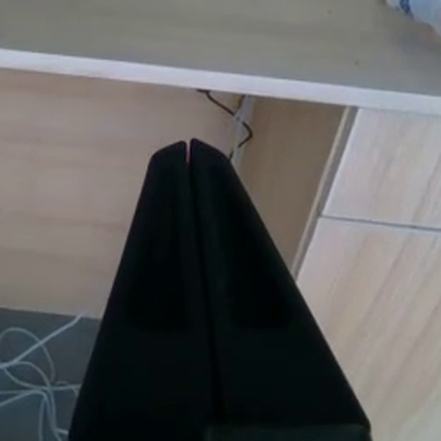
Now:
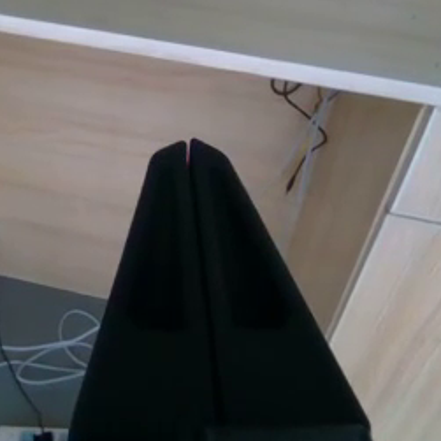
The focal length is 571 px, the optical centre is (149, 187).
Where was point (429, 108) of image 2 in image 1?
[353, 109]
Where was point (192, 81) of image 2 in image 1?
[113, 85]
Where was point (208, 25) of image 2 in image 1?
[120, 35]
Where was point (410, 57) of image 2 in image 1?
[330, 56]
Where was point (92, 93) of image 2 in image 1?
[9, 104]
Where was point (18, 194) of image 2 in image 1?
out of view
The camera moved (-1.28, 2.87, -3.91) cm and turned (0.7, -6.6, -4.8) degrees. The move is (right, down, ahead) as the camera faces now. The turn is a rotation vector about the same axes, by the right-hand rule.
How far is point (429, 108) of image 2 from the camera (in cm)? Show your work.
Same point in image 1: (353, 109)
Lens distortion: small
With the camera's turn undone = (353, 109) rotated by (-0.7, 6.6, 4.8) degrees = (436, 133)
Parallax in y = 133 - 108 = 25 px
Pixels from centre = 133 - 187 = -54 px
Depth = (focal length * move down - pixels from centre * move ahead) / parallax = (571 * 2.87 - (-54) * (-3.91)) / 25 = (1638.77 - 211.14) / 25 = 1427.63 / 25 = 57.1 cm
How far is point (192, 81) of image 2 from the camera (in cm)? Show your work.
Same point in image 1: (113, 85)
Lens distortion: small
With the camera's turn undone = (113, 85) rotated by (-0.7, 6.6, 4.8) degrees = (187, 92)
Parallax in y = 92 - 81 = 11 px
Pixels from centre = 92 - 187 = -95 px
Depth = (focal length * move down - pixels from centre * move ahead) / parallax = (571 * 2.87 - (-95) * (-3.91)) / 11 = (1638.77 - 371.45) / 11 = 1267.32 / 11 = 115.2 cm
